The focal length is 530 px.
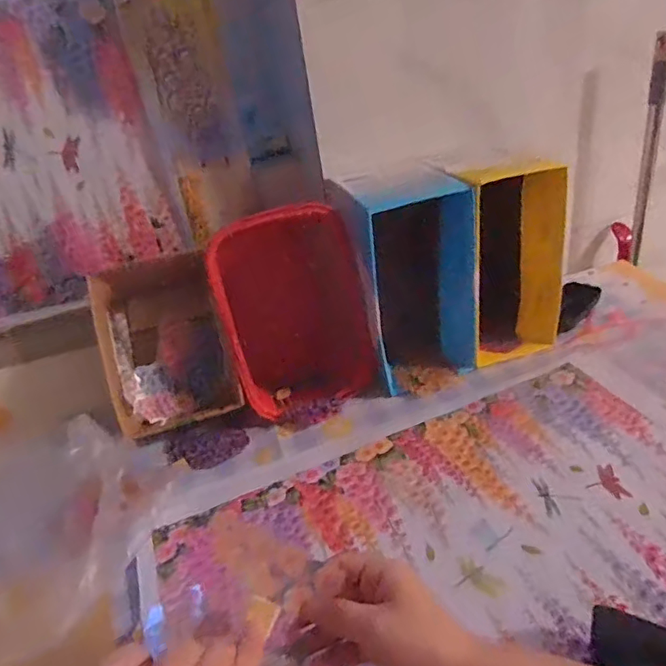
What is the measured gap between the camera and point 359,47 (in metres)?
0.589

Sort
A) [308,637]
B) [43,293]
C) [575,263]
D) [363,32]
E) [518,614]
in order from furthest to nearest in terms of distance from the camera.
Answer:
1. [575,263]
2. [43,293]
3. [363,32]
4. [518,614]
5. [308,637]

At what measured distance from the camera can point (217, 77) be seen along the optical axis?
0.651 meters

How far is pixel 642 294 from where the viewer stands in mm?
721

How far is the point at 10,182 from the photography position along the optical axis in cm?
64.2

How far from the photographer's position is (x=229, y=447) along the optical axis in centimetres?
58.3

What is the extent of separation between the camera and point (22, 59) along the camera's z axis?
614mm

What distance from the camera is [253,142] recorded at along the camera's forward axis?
691 mm

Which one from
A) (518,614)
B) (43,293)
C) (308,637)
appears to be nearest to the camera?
(308,637)

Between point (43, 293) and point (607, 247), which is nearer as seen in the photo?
point (43, 293)

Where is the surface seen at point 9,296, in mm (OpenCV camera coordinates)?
(-377, -43, 666)

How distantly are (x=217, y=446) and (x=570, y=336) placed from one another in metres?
0.447

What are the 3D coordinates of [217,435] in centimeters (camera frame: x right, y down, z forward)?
(-12.4, 11.4, 60.2)

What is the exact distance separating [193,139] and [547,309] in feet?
1.555

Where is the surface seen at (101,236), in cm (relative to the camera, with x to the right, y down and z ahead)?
(-27.7, -11.8, 67.8)

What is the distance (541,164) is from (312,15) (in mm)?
289

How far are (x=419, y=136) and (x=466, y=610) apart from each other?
49.8 centimetres

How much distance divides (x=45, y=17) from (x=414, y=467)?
0.615 m

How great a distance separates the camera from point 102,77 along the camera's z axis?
630mm

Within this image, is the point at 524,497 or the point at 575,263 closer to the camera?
the point at 524,497

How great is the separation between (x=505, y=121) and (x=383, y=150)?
0.213 metres

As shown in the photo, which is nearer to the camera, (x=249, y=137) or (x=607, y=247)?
(x=249, y=137)

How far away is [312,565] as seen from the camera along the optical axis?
0.344m
